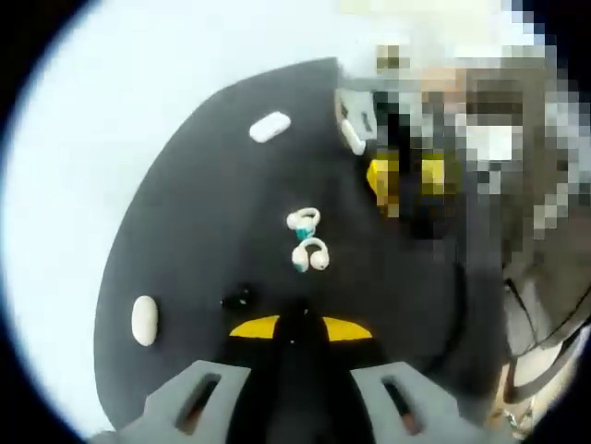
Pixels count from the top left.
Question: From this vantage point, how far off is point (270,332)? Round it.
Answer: 3 inches.

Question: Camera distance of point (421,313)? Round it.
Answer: 4 inches.

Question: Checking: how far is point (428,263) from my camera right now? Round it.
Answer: 5 inches.

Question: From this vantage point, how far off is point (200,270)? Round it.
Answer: 7 inches.

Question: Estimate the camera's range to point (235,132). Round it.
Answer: 12 inches.

